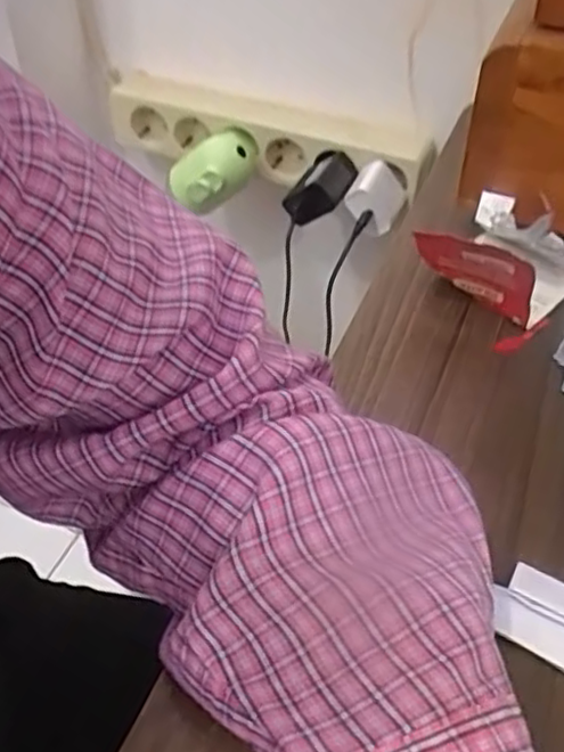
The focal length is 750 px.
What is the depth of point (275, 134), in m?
0.64
